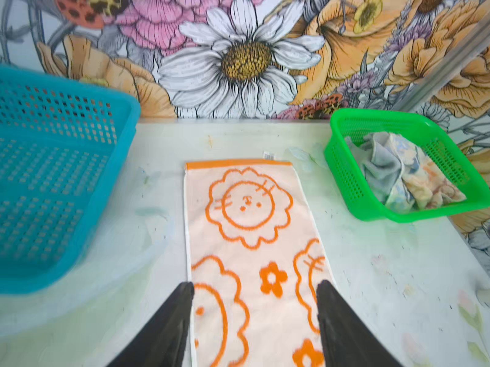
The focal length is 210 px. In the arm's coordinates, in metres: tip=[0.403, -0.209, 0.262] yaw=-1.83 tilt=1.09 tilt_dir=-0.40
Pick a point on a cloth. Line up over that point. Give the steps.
Cloth: pixel (255, 250)
Where the gripper would land: (207, 319)
Offset right in the image ≈ 0.070 m
Offset up in the image ≈ 0.095 m
Image right, in the arm's axes = (cos(yaw), sin(yaw)) = (cos(-1.83), sin(-1.83)) = (-0.256, -0.967)
Image up, in the arm's axes = (-sin(yaw), cos(yaw)) = (0.967, -0.256)
Move = offset right * image right + offset up * image up = 0.070 * (-0.256, -0.967) + 0.095 * (0.967, -0.256) = (0.074, -0.092) m
Target = tip + move = (0.403, -0.209) + (0.074, -0.092) = (0.477, -0.301) m
Distance to move = sqrt(0.074^2 + (-0.092)^2) = 0.118 m
Lined up before moving (within 0.02 m)? 0.118 >= 0.02, so no
